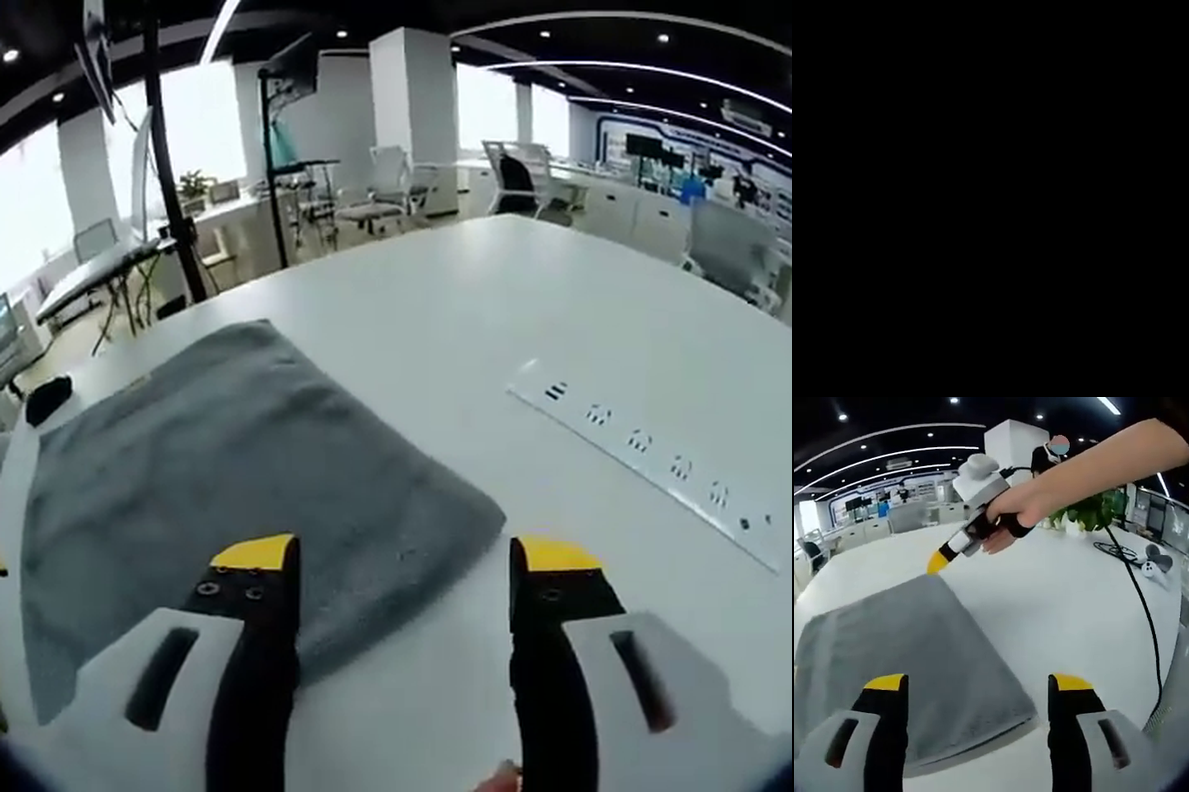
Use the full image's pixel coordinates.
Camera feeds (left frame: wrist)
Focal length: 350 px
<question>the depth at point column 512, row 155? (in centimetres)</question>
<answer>Somewhere near 192.8 centimetres.</answer>
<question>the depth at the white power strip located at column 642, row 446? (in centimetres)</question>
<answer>Somewhere near 21.6 centimetres.</answer>
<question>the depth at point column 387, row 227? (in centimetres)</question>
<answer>Somewhere near 320.6 centimetres.</answer>
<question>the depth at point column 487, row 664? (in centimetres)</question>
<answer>Somewhere near 12.7 centimetres.</answer>
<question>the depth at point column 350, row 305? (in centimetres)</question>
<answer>Somewhere near 41.9 centimetres.</answer>
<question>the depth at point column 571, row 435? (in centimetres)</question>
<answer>Somewhere near 23.4 centimetres.</answer>
